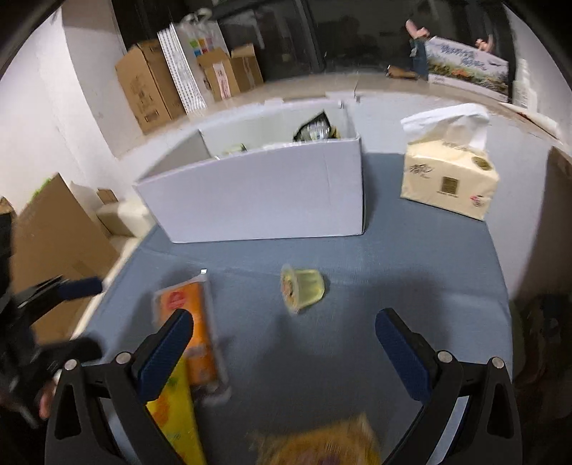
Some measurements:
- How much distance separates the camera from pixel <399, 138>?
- 332 mm
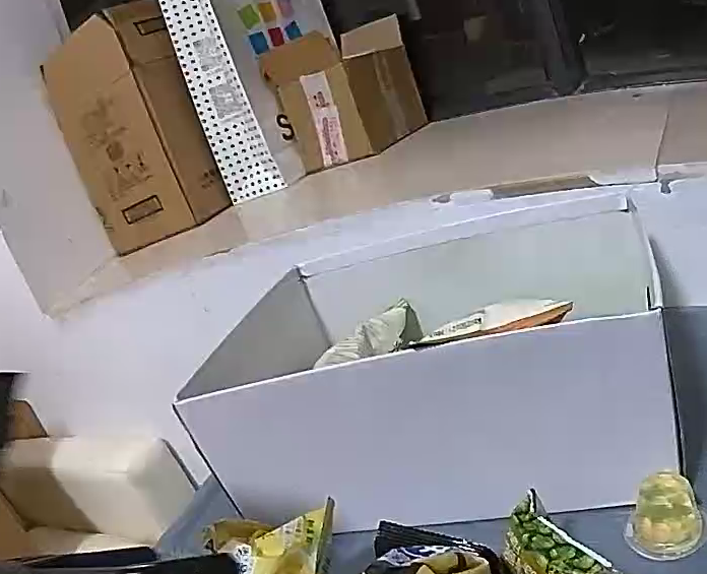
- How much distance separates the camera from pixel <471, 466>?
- 325 mm
